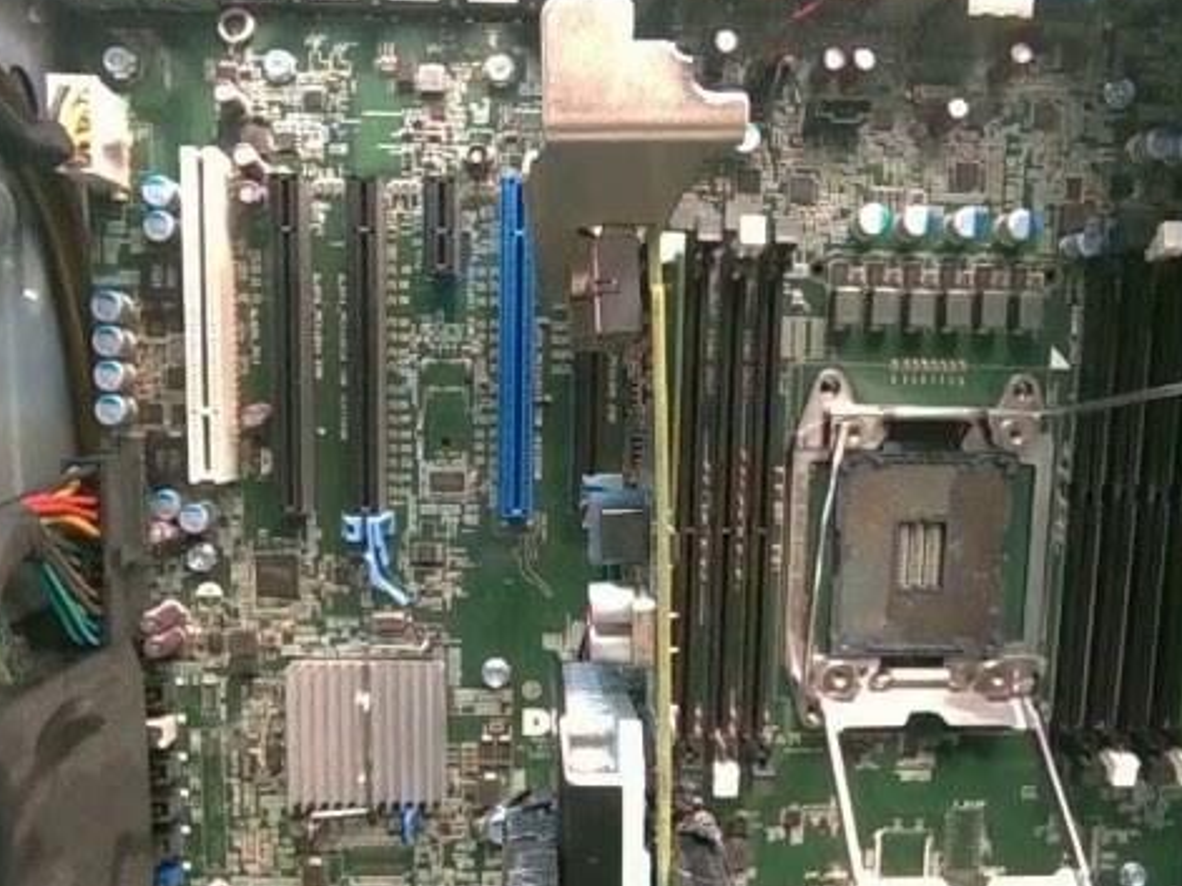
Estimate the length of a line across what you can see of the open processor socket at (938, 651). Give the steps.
Real span ~ 7.6 cm
Edges: (790, 664), (1042, 643)
Apparent span = sqrt((1042 - 790)**2 + (664 - 643)**2) = 253 px
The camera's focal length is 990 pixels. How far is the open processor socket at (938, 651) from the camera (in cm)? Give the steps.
Distance = focal length * real span / apparent span = 990 * 7.6 / 253 = 29.7 cm
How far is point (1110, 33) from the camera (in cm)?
26.8
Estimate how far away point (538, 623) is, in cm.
28.3
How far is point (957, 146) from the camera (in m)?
0.270
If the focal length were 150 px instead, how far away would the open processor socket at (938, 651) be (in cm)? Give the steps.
Distance = focal length * real span / apparent span = 150 * 7.6 / 253 = 4.5 cm
